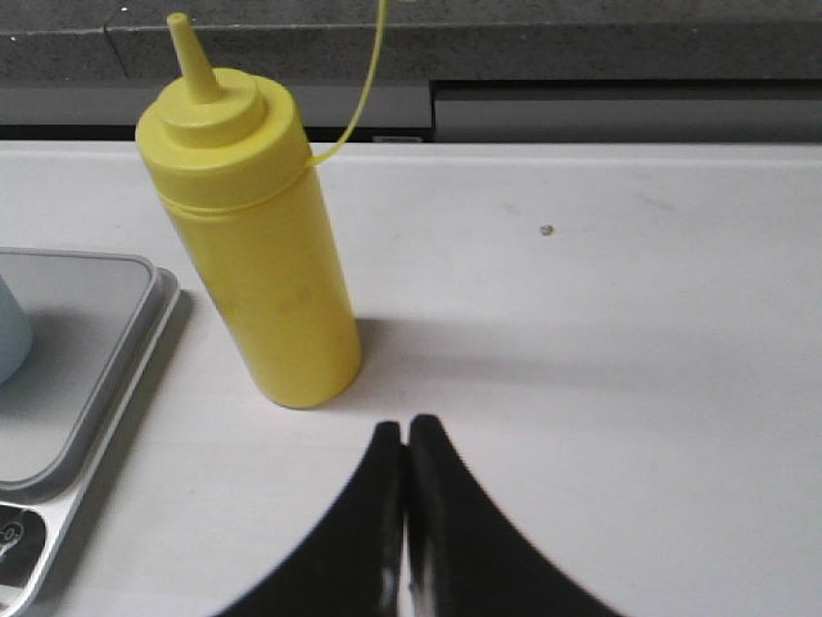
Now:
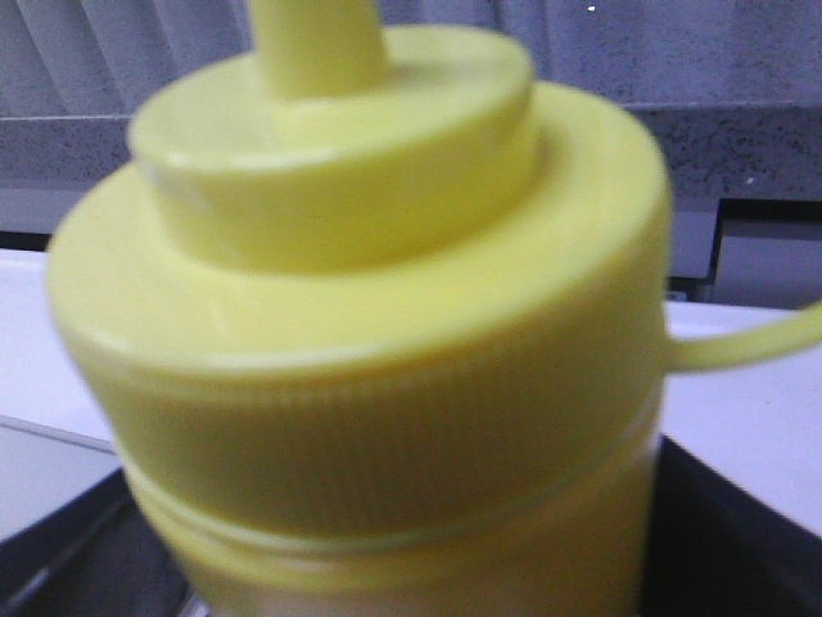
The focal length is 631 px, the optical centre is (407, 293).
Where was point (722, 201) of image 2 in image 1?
[430, 81]
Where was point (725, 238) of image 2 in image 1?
[437, 102]
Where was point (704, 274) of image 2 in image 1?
[430, 125]
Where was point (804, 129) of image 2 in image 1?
[456, 39]
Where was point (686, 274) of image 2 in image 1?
[419, 126]
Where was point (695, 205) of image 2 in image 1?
[415, 83]
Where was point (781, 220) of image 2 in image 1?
[463, 89]
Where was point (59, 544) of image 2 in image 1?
on the gripper
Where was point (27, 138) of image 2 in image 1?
out of view
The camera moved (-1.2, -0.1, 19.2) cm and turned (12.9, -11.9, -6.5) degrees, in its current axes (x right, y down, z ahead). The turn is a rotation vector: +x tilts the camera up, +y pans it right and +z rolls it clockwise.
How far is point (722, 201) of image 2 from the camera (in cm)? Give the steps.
Same point in image 1: (430, 81)
Lens distortion: small
Corrected for the turn = (430, 81) rotated by (-12.9, 11.9, 6.5) degrees = (576, 238)
Shift in x = 576 - 722 = -146 px
Pixels from centre = 576 - 407 = 169 px
Depth = (focal length * move right - pixels from centre * move ahead) / shift = (631 * (-1.2) - 169 * 19.2) / (-146) = (-757.2 - 3244.8) / (-146) = -4002 / (-146) = 27.4 cm
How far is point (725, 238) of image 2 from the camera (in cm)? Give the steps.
Same point in image 1: (437, 102)
Lens distortion: small
Corrected for the turn = (437, 102) rotated by (-12.9, 11.9, 6.5) degrees = (581, 258)
Shift in x = 581 - 725 = -144 px
Pixels from centre = 581 - 407 = 174 px
Depth = (focal length * move right - pixels from centre * move ahead) / shift = (631 * (-1.2) - 174 * 19.2) / (-144) = (-757.2 - 3340.8) / (-144) = -4098 / (-144) = 28.5 cm
